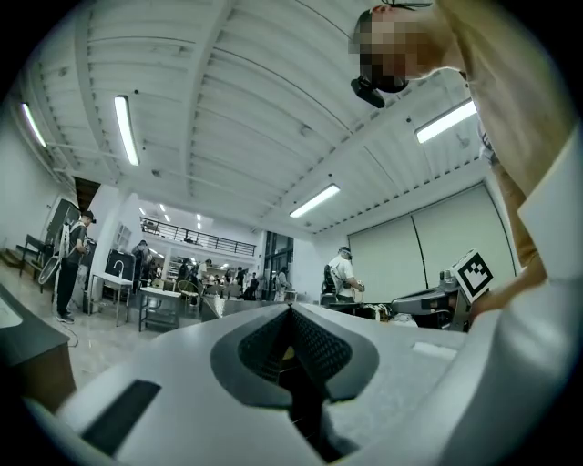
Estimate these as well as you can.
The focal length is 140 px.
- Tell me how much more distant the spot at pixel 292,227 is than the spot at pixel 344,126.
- Approx. 9.2 feet.
